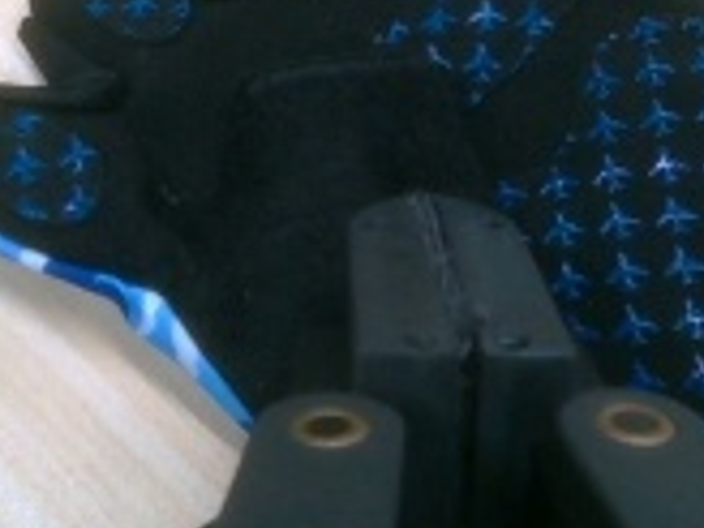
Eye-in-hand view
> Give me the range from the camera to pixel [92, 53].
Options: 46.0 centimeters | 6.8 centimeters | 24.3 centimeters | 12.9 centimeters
12.9 centimeters
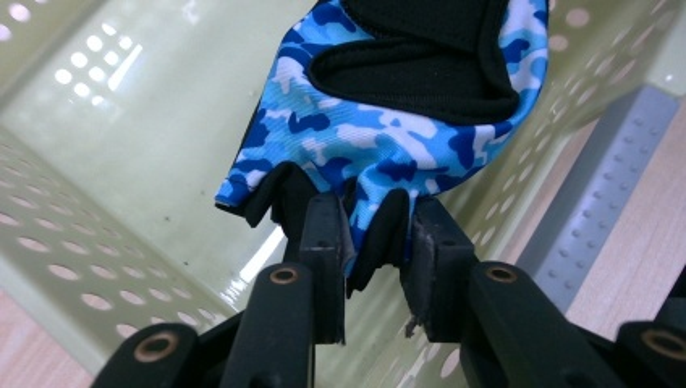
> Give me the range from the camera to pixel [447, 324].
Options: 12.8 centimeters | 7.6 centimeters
7.6 centimeters
